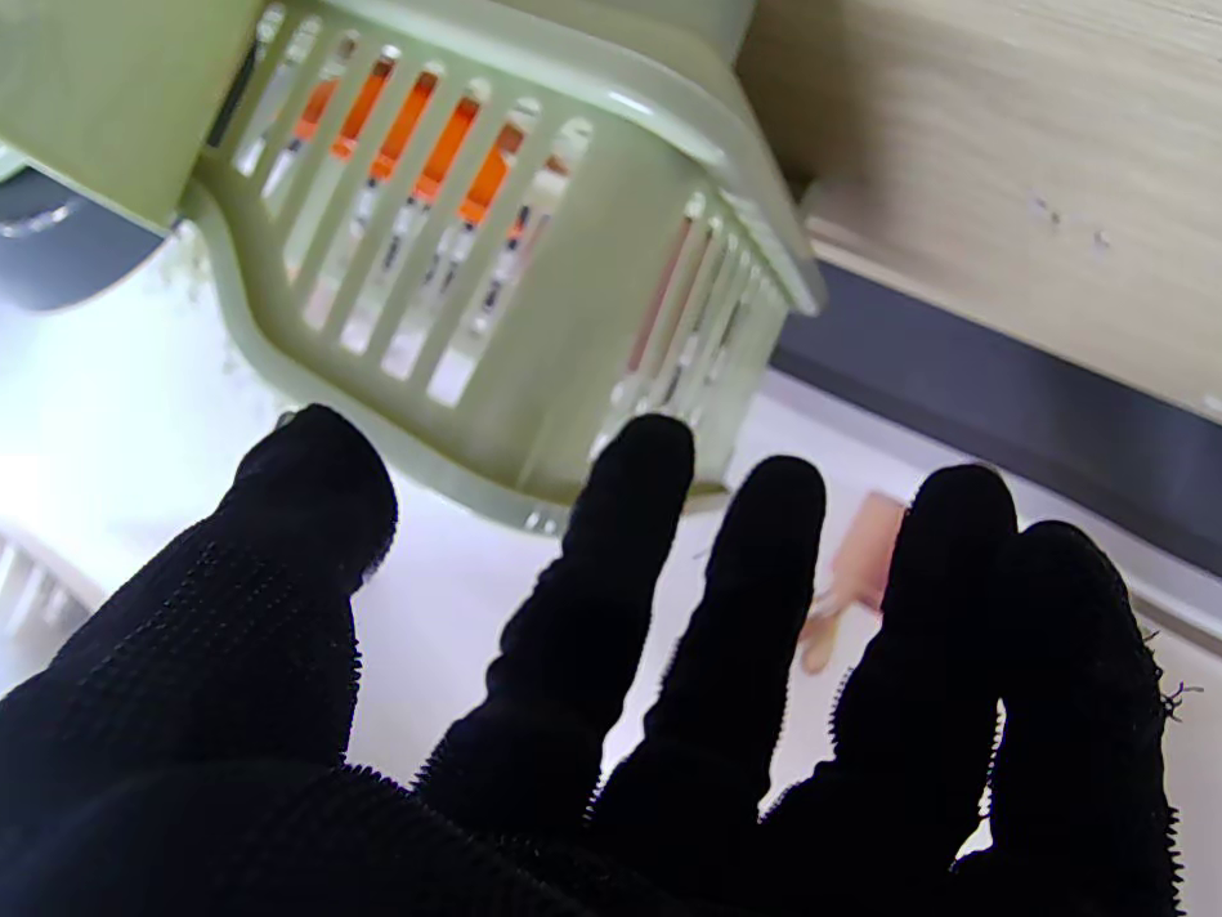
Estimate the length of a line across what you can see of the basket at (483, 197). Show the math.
True size: about 25.1 cm
Opposite edges: (213, 266), (814, 266)
Apparent size = 814 - 213 = 601 px
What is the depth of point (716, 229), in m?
0.268
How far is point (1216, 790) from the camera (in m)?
0.469
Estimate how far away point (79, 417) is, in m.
0.912
